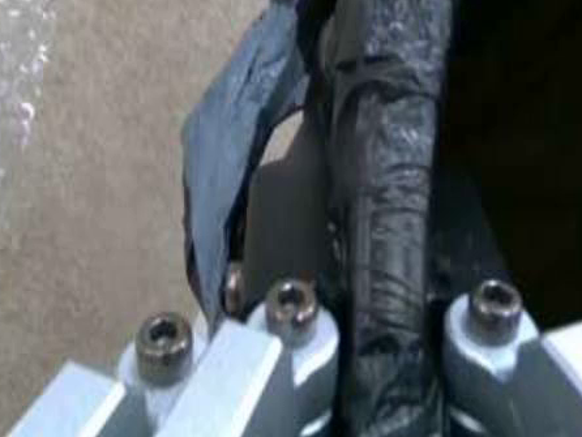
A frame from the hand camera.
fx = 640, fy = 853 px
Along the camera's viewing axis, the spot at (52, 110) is 19.3 inches out.
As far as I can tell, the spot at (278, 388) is 3.5 inches from the camera.
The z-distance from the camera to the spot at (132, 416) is 3.4 inches.
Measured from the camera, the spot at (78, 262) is 18.1 inches away.
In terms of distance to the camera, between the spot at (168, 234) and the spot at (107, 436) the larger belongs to the spot at (168, 234).
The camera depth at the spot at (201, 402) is 3.2 inches.
